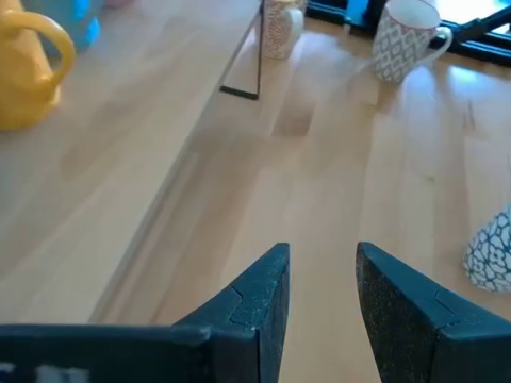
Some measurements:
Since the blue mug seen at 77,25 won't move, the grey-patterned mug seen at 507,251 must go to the left in the image to meet it.
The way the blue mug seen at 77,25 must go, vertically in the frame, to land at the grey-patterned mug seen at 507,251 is down.
